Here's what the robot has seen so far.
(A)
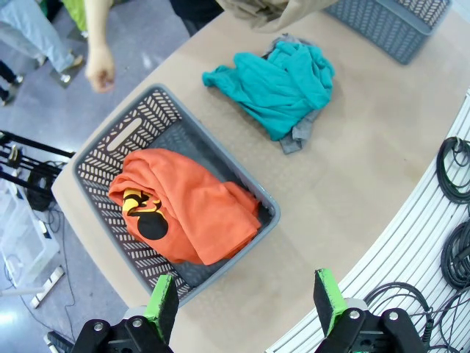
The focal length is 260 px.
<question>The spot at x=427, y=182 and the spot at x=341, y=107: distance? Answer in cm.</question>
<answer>Taking depth into account, the spot at x=427, y=182 and the spot at x=341, y=107 are 34.0 cm apart.</answer>
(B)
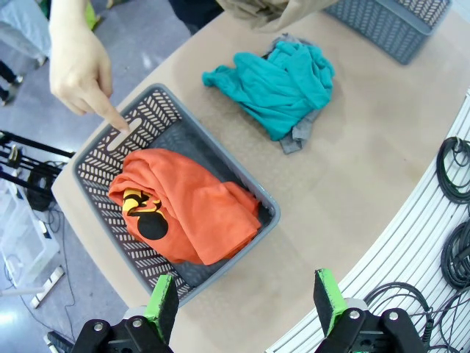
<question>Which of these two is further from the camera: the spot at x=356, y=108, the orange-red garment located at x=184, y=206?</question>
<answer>When the spot at x=356, y=108 and the orange-red garment located at x=184, y=206 are compared by camera distance, the farther is the spot at x=356, y=108.</answer>
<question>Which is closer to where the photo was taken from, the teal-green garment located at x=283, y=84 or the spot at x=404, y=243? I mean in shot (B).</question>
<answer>Between the spot at x=404, y=243 and the teal-green garment located at x=283, y=84, the nearer to the camera turns out to be the teal-green garment located at x=283, y=84.</answer>
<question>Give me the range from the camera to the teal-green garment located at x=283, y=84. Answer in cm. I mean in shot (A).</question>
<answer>The distance from the camera to the teal-green garment located at x=283, y=84 is 44.9 cm.</answer>
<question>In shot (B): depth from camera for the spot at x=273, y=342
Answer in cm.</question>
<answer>In camera coordinates, the spot at x=273, y=342 has a depth of 43.7 cm.</answer>
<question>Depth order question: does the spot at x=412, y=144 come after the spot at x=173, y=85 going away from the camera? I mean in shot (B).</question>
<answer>nope</answer>
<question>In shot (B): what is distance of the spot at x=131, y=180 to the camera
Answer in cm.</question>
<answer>The distance between the lens and the spot at x=131, y=180 is 42.9 cm.</answer>
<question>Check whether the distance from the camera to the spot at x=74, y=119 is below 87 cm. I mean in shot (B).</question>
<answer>nope</answer>
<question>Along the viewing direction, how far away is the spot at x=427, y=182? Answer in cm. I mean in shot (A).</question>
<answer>The spot at x=427, y=182 sits 57.8 cm from the camera.</answer>
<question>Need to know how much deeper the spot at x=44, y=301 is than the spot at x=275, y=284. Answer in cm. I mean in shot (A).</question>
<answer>The offset in depth of the spot at x=44, y=301 relative to the spot at x=275, y=284 is 99.0 cm.</answer>
